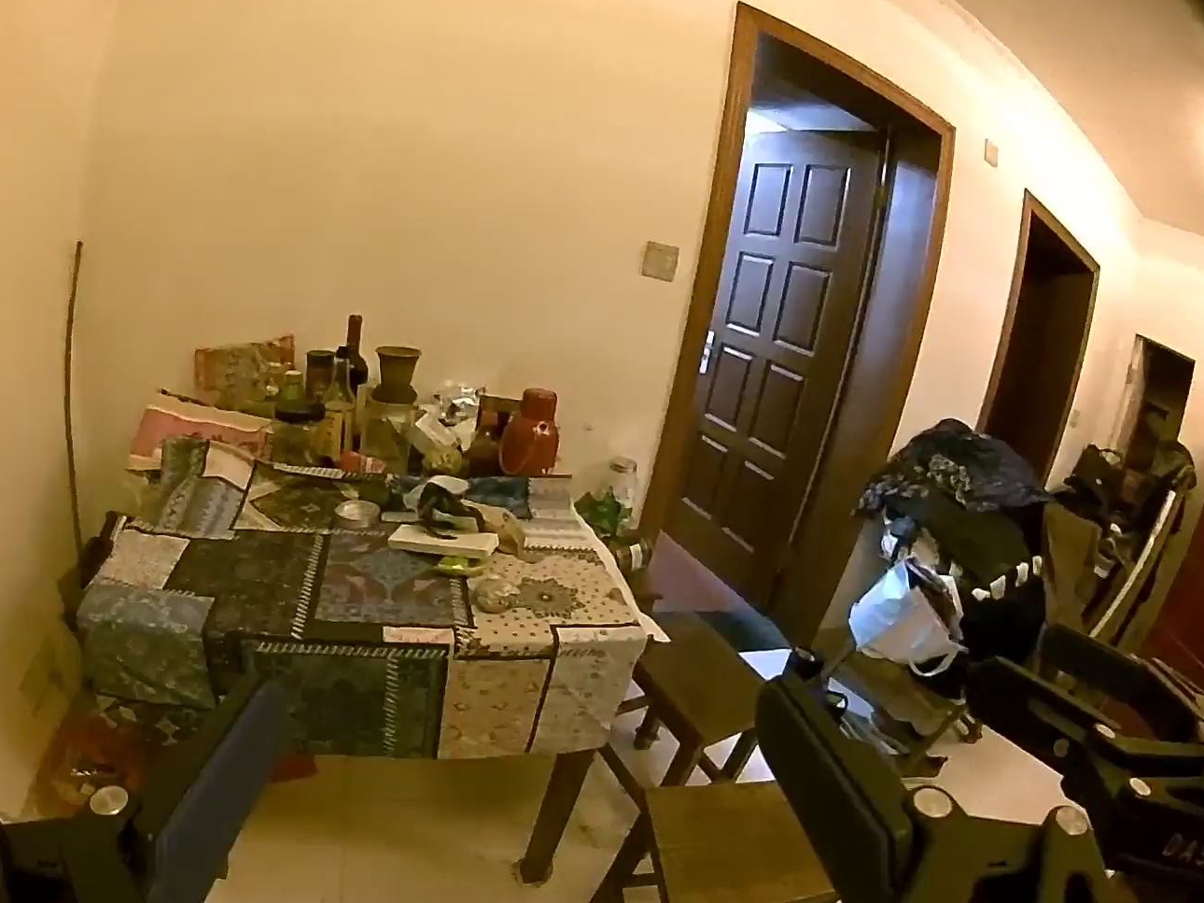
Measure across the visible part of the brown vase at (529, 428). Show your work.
Actual size ≈ 15.3 cm
Edge pixels: (529, 388), (529, 475)
Size in the image = 475 − 388 = 87 px
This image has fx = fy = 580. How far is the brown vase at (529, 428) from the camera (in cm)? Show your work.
Depth = focal length × actual size ÷ size in the image = 580 × 15.3 ÷ 87 = 102.0 cm
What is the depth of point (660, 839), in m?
0.728
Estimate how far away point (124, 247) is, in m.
0.933
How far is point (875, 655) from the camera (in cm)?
137.3
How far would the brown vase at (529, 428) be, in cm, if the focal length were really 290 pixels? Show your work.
Depth = focal length × actual size ÷ size in the image = 290 × 15.3 ÷ 87 = 51.0 cm
